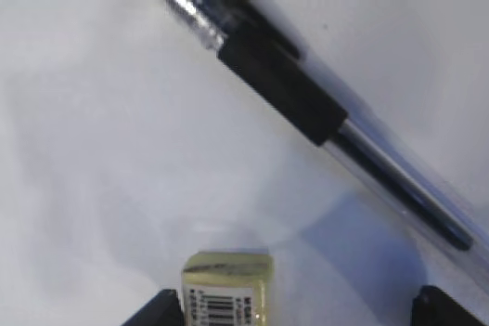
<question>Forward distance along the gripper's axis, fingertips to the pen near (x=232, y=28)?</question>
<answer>6 millimetres</answer>
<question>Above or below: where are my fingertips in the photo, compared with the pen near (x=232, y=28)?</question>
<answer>below</answer>
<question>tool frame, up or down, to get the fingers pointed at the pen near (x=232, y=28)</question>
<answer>up</answer>
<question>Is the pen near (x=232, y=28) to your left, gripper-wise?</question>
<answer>yes</answer>
